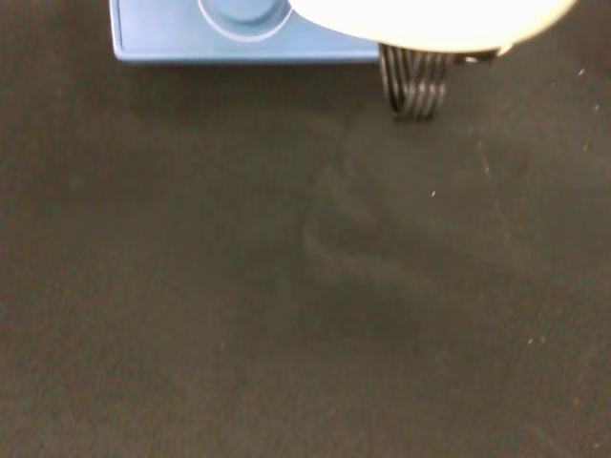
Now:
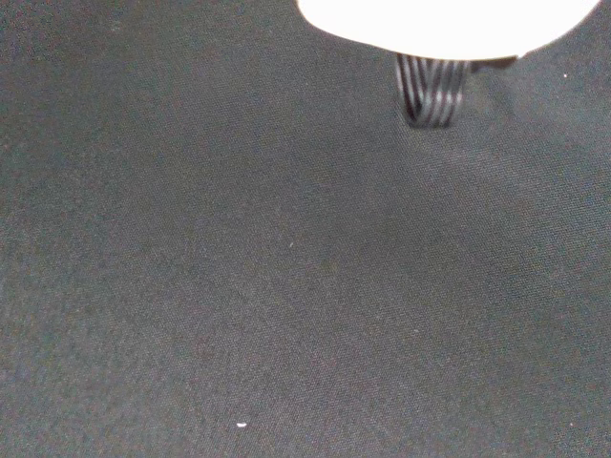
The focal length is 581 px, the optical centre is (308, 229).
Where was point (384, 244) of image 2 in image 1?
[300, 341]
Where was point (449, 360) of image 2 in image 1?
[361, 438]
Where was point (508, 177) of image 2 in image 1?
[397, 279]
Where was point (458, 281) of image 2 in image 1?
[364, 369]
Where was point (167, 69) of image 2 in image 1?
[116, 211]
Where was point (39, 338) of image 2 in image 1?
[12, 444]
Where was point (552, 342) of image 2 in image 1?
[446, 416]
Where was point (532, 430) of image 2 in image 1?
out of view
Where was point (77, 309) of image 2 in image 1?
[43, 417]
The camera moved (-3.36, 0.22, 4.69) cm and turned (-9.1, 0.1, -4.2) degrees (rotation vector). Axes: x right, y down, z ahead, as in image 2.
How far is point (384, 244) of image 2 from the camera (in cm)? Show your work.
Match in image 1: (300, 341)
Lens distortion: small
Without the rotation = (300, 341) rotated by (9.1, -0.1, 4.2) degrees = (294, 247)
Parallax in x = 294 - 384 = -90 px
Pixels from centre = 294 - 308 = -14 px
Depth = (focal length × move right - pixels from centre × move ahead) / parallax = (581 × (-3.36) - (-14) × 4.69) / (-90) = (-1952.16 - (-65.66)) / (-90) = -1886.5 / (-90) = 21.0 cm
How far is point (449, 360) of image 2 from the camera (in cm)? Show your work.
Match in image 1: (361, 438)
Lens distortion: small
Without the rotation = (361, 438) rotated by (9.1, -0.1, 4.2) degrees = (346, 342)
Parallax in x = 346 - 449 = -103 px
Pixels from centre = 346 - 308 = 38 px
Depth = (focal length × move right - pixels from centre × move ahead) / parallax = (581 × (-3.36) - 38 × 4.69) / (-103) = (-1952.16 - 178.22) / (-103) = -2130.38 / (-103) = 20.7 cm
